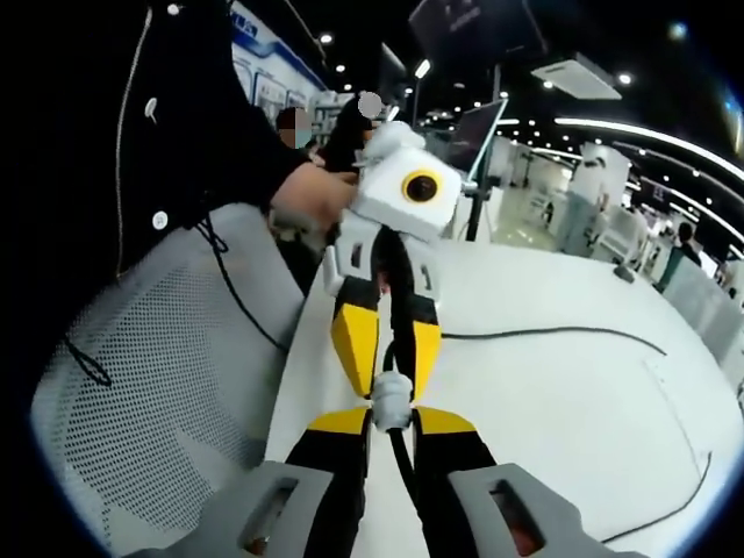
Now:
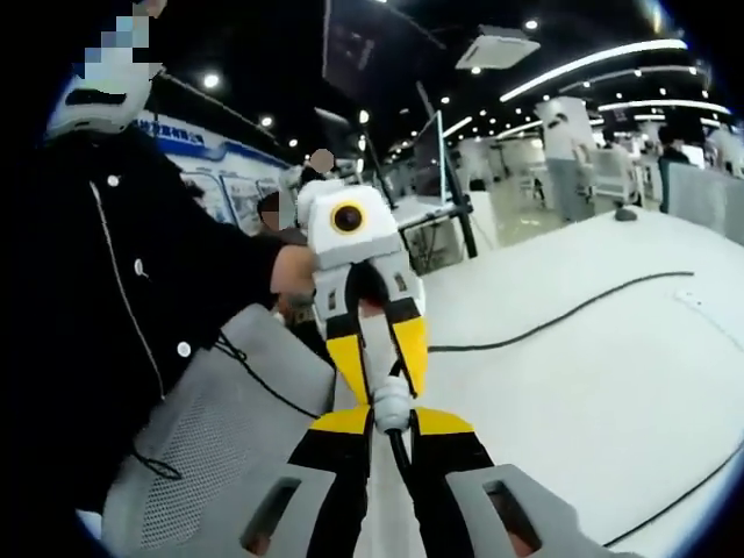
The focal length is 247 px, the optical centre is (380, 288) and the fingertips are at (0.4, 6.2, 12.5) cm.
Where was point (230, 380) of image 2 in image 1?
[199, 273]
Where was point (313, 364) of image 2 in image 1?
[286, 286]
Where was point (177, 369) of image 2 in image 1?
[144, 243]
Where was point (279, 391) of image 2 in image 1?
[246, 302]
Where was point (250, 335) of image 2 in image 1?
[235, 231]
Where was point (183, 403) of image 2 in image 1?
[138, 288]
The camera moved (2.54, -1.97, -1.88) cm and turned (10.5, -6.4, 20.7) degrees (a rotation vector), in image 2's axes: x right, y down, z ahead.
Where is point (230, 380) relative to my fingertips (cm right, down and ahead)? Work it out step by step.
Same point in image 1: (199, 273)
Lens distortion: significant, but it mostly cancels in the depth
Corrected for the turn = (199, 273) rotated by (-10.5, 6.4, -20.7) degrees = (247, 375)
Parallax in x = 247 - 230 = 17 px
Pixels from centre = 247 - 380 = -133 px
Depth = (focal length * move right - pixels from centre * move ahead) / parallax = (247 * 2.54 - (-133) * (-1.88)) / 17 = (627.38 - 250.04) / 17 = 377.34 / 17 = 22.2 cm
Right of the camera ~ -16.5 cm
Down from the camera ~ 10.1 cm
Offset = (right, down, depth) - fingertips = (-16.5, 10.1, 22.2) - (0.4, 6.2, 12.5) = (-16.9, 3.9, 9.7) cm
Would the fingertips close on that exact spot? no
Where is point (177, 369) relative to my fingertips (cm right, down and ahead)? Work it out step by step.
Same point in image 1: (144, 243)
Lens distortion: too large to triangulate
Depth ~ 17.6 cm
Right of the camera ~ -20.6 cm
Down from the camera ~ 8.1 cm
Offset = (right, down, depth) - fingertips = (-20.6, 8.1, 17.6) - (0.4, 6.2, 12.5) = (-21.0, 1.9, 5.1) cm
Would the fingertips close on that exact spot? no
